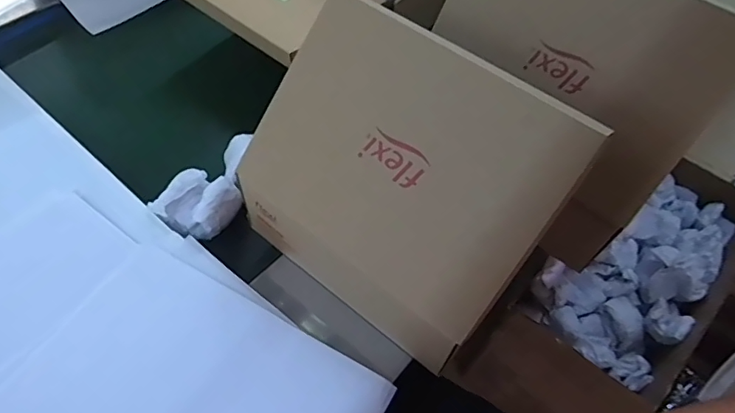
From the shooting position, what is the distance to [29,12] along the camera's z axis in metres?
1.032

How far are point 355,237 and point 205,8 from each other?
536mm

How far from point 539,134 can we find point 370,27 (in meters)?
0.223

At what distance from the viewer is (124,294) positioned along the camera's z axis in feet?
2.261

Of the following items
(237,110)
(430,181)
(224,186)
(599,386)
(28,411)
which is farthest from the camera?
(237,110)

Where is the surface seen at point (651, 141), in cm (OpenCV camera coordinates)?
(39.5, -9.0, 71.1)

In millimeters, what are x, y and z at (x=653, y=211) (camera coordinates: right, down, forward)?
(692, 12, 1240)

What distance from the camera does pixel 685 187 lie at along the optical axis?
131.8 cm

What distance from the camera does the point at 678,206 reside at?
51.63 inches

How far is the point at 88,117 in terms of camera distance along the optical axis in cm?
106.6

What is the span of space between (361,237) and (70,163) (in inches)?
19.63

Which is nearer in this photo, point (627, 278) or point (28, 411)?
point (28, 411)

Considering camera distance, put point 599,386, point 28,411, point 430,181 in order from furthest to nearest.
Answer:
point 599,386 → point 28,411 → point 430,181

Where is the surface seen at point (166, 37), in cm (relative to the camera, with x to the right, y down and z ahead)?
(-42.4, -35.6, 108.2)

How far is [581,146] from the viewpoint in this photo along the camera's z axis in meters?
0.476

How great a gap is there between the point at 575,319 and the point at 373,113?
853 mm

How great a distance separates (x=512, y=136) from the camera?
19.56 inches

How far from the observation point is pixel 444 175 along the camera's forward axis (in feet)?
1.772

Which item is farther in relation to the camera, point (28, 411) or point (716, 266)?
point (716, 266)

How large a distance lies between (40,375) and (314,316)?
0.373 meters

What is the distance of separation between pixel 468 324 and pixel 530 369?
28.19 inches

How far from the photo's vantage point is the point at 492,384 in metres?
1.320

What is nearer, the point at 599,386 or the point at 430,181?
the point at 430,181
